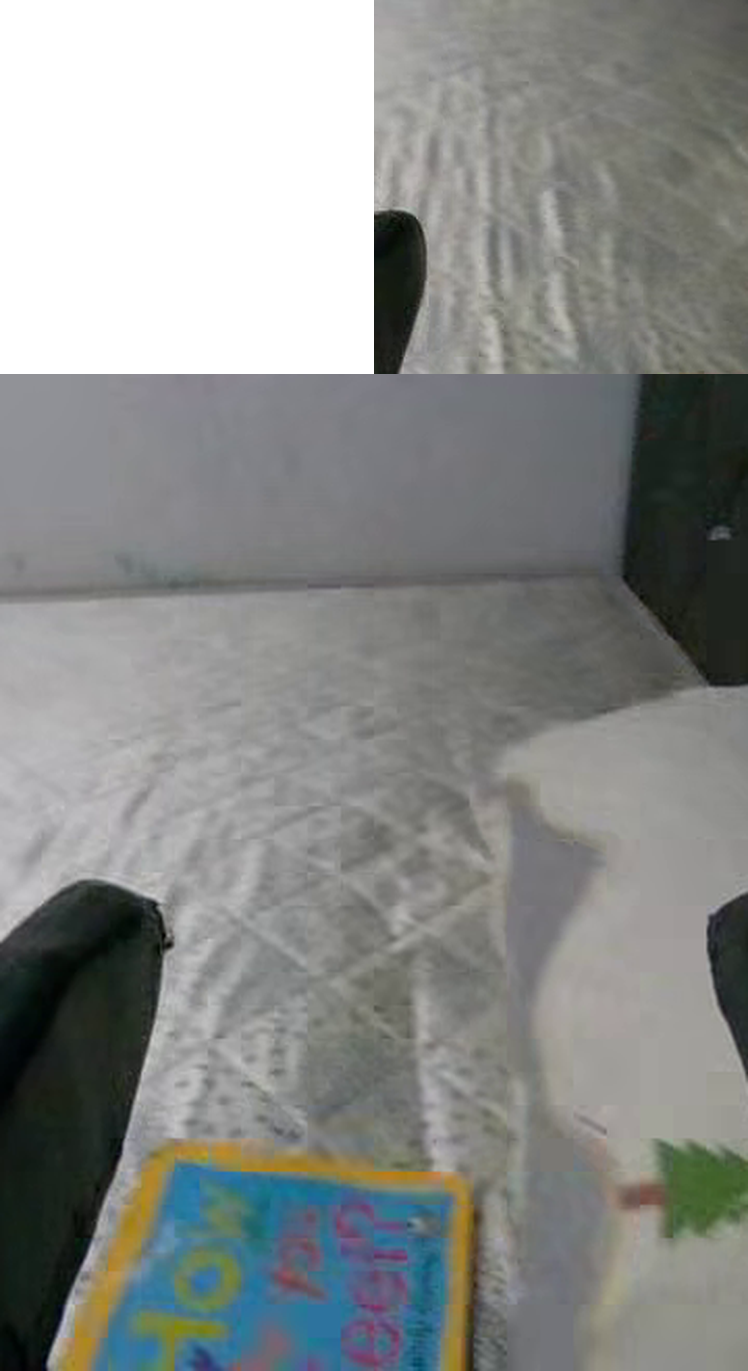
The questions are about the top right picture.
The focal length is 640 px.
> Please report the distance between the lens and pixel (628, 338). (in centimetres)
57.0
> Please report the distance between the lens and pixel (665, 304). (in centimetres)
61.3
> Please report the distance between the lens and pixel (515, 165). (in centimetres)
77.8
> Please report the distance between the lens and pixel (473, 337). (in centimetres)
55.1
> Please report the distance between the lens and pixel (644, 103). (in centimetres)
95.3
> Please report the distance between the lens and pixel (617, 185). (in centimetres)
76.9
